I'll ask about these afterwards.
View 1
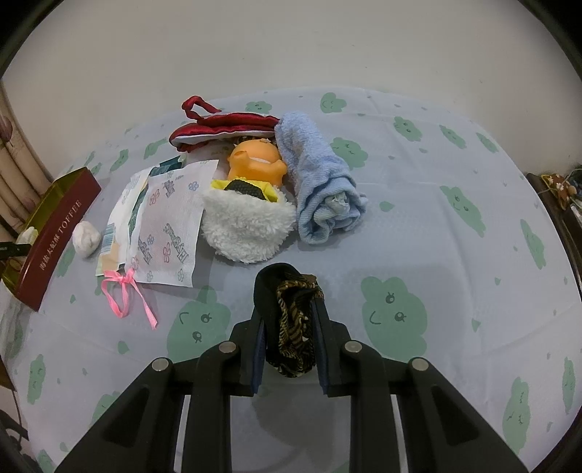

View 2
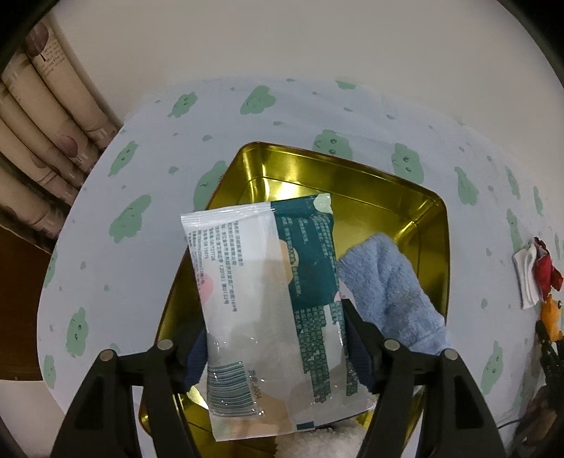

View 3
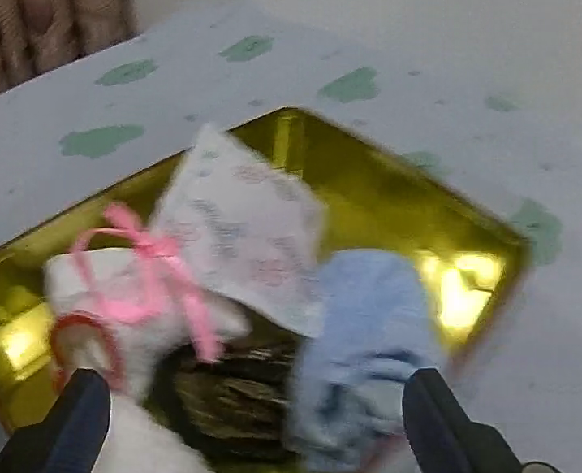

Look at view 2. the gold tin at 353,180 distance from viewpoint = 16.5 cm
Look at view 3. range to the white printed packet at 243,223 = 22.3 cm
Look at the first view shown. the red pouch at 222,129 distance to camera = 17.0 cm
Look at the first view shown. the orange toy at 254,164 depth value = 15.6 cm
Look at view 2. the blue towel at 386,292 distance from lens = 12.8 cm
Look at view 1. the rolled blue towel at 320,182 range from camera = 12.6 cm
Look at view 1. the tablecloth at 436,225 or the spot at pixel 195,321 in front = the spot at pixel 195,321
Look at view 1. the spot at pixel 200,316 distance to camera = 14.0 cm
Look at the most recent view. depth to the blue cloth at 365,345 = 17.0 cm
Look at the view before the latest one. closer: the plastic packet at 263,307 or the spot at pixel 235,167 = the plastic packet at 263,307
